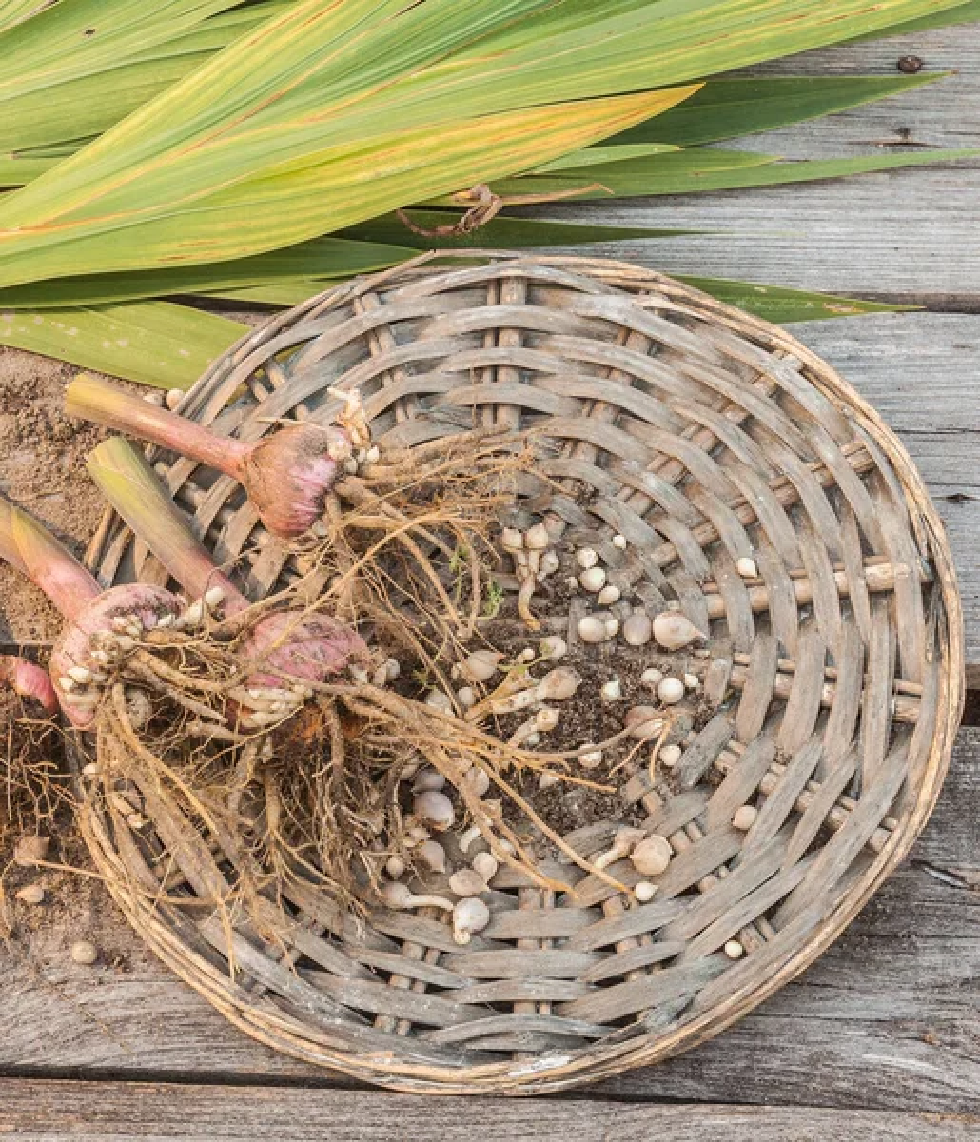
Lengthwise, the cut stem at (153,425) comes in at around 82 millimeters.
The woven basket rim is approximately 356 millimeters in width.
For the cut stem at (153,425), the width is 14 millimeters.
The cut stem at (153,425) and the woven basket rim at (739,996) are 344 millimeters apart.
